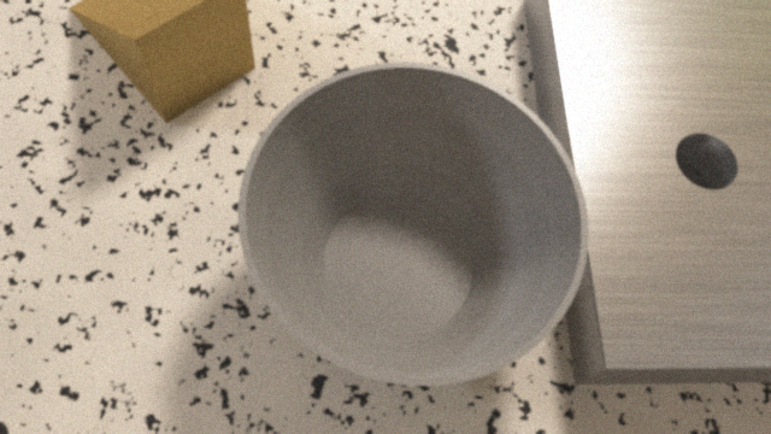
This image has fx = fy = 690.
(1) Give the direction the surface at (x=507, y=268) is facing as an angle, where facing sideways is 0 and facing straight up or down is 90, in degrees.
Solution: 29
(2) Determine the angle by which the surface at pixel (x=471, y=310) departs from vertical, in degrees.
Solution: 32
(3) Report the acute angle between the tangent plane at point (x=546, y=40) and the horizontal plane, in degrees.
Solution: 90
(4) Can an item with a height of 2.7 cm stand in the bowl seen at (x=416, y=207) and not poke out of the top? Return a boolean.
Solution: True
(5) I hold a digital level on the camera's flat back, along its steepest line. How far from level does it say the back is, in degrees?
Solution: 24
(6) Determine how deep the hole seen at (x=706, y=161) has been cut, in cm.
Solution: 2.3
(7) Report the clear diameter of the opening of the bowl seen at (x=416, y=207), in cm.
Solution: 10.8
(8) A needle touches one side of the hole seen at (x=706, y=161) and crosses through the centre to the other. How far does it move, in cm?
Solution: 2.5
